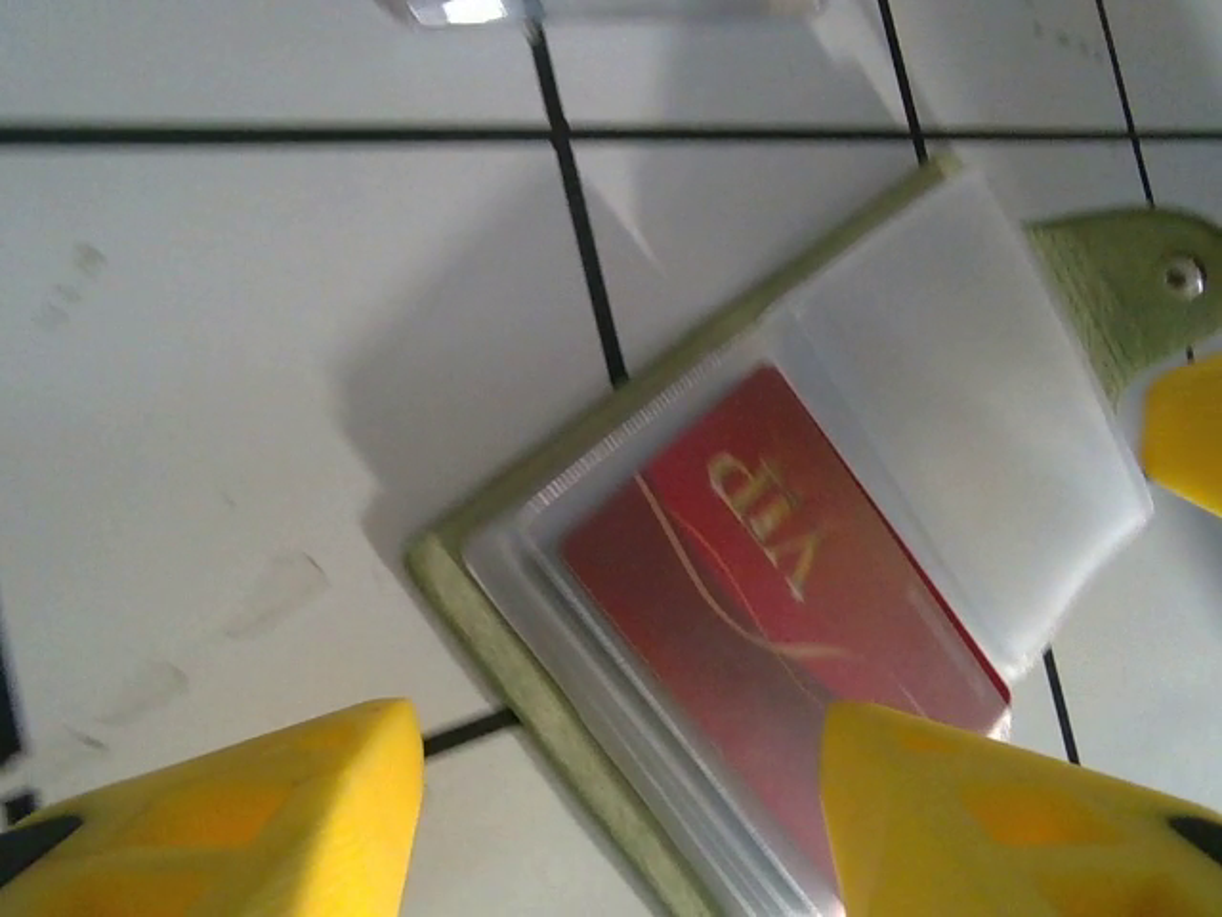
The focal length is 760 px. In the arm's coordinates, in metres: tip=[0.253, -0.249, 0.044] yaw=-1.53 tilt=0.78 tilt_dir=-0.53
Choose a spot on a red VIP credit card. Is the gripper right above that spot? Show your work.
Red VIP credit card: pixel (745, 564)
Spot straight below the gripper: (524, 704)
Error right in the image ≈ 0.036 m
Error up in the image ≈ 0.022 m
Image right, in the arm's axes = (cos(yaw), sin(yaw)) = (cos(-1.53), sin(-1.53)) = (0.041, -0.999)
Image up, in the arm's axes = (-sin(yaw), cos(yaw)) = (0.999, 0.041)
Move = error right · image right + error up · image up = 0.036 · (0.041, -0.999) + 0.022 · (0.999, 0.041) = (0.023, -0.035) m
Target = tip + move = (0.253, -0.249) + (0.023, -0.035) = (0.276, -0.284) m
Distance to move = √(0.023² + (-0.035)²) = 0.042 m
Lined up (within 0.02 m)? 0.042 ≥ 0.02, so no
